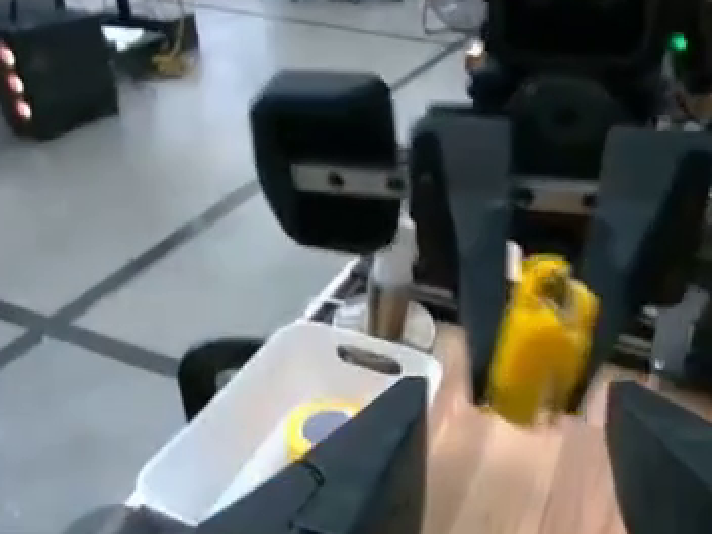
### which one closer to camera, pixel (x=185, y=9) or the white bin at (x=247, y=423)? Return JSON.
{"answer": "white bin at (x=247, y=423)"}

### From the camera, how far is pixel (x=336, y=61), in feet? Return JSON.
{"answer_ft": 15.9}

### please estimate depth for pixel (x=241, y=282)
Measure in feet. Return JSON.
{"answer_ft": 8.0}

